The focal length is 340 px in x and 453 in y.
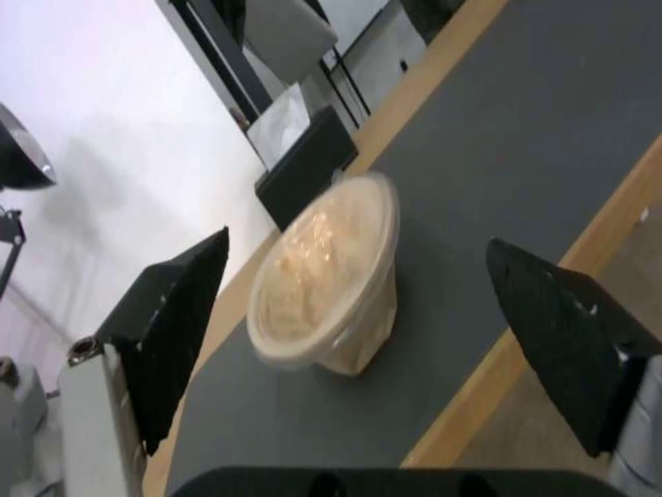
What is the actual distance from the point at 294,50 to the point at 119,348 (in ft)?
6.491

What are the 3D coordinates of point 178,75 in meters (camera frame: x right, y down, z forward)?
(-0.323, -0.280, 0.708)

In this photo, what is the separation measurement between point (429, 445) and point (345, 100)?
9.032 feet

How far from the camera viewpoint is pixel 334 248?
0.353 meters

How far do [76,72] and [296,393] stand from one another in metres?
0.691

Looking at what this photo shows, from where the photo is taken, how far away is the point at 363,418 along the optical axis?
9.49 inches

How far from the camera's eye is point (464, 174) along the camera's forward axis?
0.342 meters

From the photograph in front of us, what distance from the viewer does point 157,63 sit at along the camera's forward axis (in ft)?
2.278

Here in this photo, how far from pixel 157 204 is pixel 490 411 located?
28.66 inches

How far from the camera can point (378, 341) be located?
25.8cm

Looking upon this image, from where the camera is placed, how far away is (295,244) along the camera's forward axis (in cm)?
37.1

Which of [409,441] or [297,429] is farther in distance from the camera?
[297,429]

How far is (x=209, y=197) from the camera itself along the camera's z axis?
29.81 inches

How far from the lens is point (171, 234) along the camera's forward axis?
74.8 centimetres

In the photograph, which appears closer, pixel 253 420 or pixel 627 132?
pixel 627 132

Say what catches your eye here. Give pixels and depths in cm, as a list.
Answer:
- beige paper-pulp bowl [329,276]: 34.0 cm

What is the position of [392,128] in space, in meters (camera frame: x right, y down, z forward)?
(0.111, -0.168, 0.611)

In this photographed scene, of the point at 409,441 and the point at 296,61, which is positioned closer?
the point at 409,441
